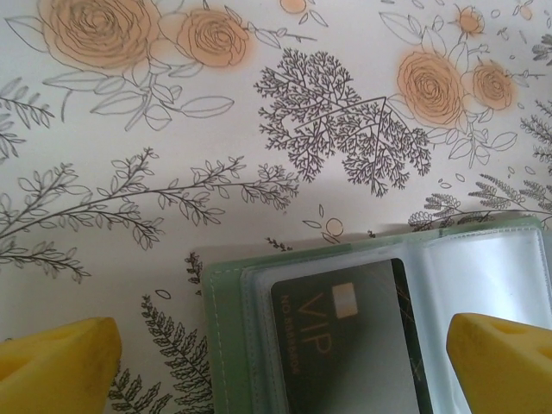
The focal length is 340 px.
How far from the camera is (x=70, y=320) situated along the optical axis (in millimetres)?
102

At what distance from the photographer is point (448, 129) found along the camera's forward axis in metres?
0.163

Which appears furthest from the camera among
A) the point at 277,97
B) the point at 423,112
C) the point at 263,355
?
the point at 423,112

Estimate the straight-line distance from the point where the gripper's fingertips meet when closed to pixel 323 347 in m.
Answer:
0.024

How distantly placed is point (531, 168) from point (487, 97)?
44 millimetres

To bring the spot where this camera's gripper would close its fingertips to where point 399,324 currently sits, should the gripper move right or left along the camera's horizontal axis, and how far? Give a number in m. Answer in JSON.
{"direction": "right", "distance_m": 0.042}

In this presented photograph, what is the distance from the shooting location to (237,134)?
130 mm

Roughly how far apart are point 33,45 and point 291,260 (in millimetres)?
116

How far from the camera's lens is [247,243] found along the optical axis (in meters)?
0.123

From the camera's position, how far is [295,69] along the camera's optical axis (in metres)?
0.143

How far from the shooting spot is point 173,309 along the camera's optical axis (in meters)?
0.111

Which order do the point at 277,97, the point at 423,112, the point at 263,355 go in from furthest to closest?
the point at 423,112
the point at 277,97
the point at 263,355

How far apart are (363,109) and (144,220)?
0.337 ft

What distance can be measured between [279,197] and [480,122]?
0.387 feet

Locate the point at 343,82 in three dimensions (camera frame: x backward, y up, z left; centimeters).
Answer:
(-14.9, 5.6, -2.9)

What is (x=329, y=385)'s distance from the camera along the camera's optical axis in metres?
0.109

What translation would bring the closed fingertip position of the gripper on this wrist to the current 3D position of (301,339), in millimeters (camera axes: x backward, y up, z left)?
(-15, -8, -5)

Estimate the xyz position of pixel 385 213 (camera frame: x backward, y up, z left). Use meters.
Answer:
(-0.143, -0.002, -0.046)

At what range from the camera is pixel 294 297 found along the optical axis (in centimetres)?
11.0

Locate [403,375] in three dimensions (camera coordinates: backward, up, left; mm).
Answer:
(-119, -60, -44)

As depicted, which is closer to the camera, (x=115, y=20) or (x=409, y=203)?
(x=115, y=20)

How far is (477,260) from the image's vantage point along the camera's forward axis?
0.144 m

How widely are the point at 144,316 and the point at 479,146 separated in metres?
0.169

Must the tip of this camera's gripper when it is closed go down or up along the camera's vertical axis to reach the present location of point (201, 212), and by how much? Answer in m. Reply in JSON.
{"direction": "up", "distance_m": 0.033}

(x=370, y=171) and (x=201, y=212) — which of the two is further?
(x=370, y=171)

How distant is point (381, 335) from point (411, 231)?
0.160 ft

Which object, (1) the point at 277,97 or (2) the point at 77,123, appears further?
(1) the point at 277,97
